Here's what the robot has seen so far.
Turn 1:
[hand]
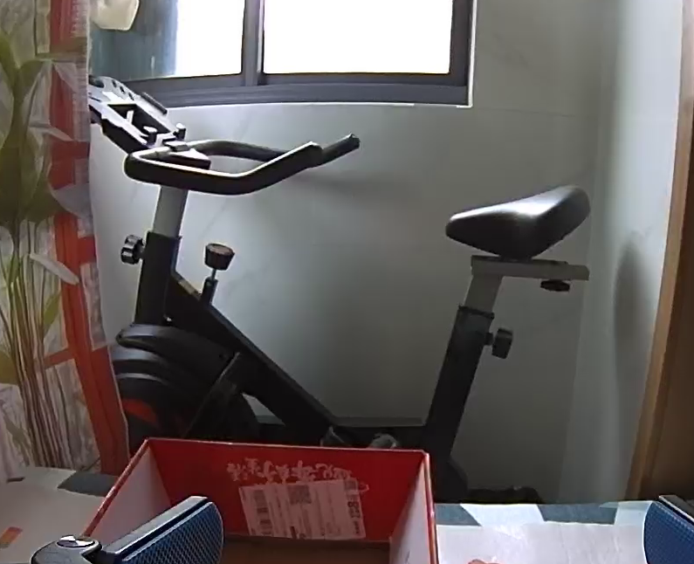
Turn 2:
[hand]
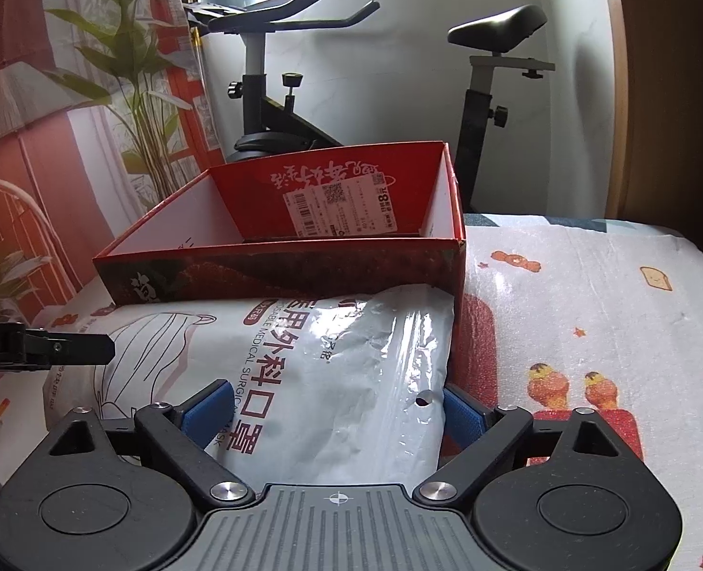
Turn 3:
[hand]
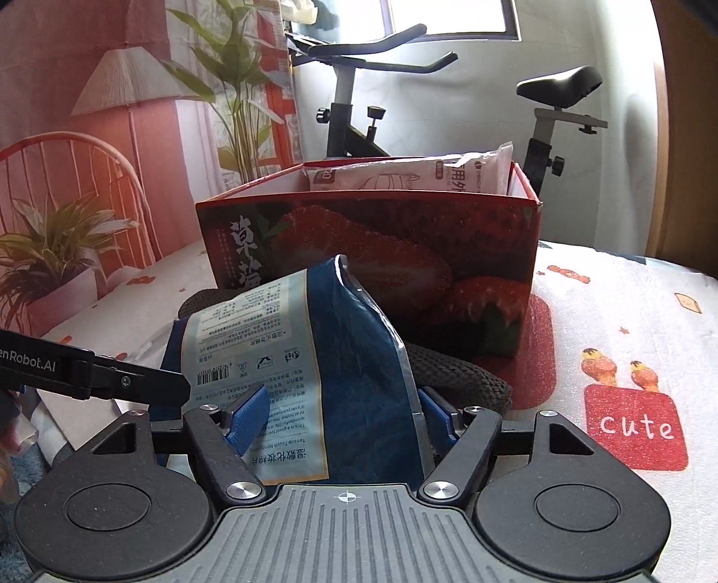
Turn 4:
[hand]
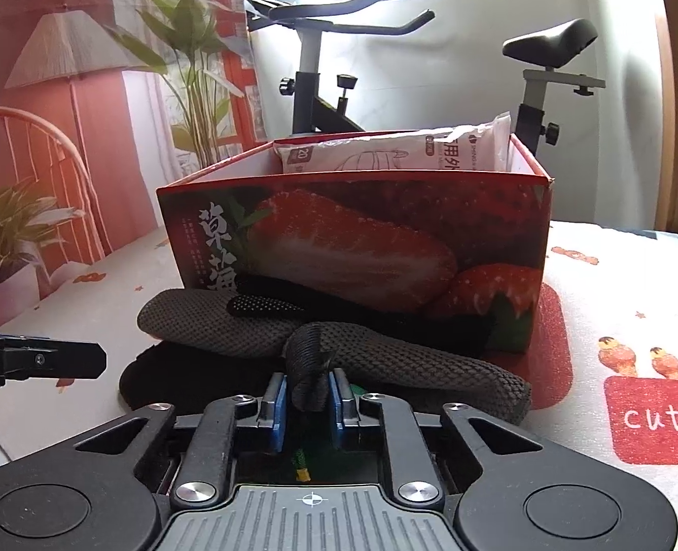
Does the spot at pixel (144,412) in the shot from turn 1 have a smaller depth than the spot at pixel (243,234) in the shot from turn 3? no
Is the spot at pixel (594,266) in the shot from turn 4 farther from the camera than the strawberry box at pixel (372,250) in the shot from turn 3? yes
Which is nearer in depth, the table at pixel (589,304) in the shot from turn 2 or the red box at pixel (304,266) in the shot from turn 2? the red box
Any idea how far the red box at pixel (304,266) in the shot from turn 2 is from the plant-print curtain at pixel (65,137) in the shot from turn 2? 0.56 metres
